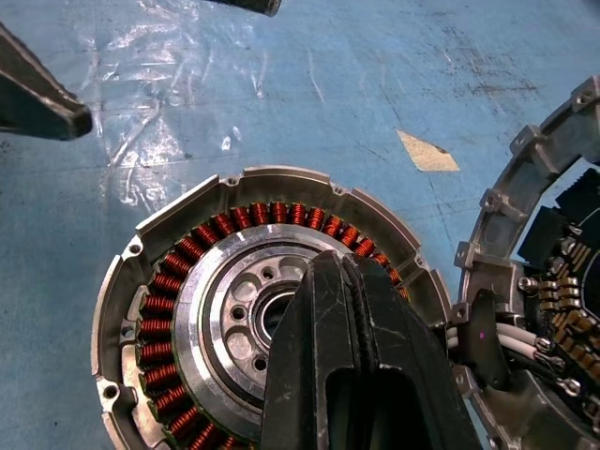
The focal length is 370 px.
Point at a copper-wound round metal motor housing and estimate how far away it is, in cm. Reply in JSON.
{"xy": [194, 297], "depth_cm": 10.4}
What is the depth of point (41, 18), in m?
0.18
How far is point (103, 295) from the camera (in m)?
0.10
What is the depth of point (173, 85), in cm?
17.8
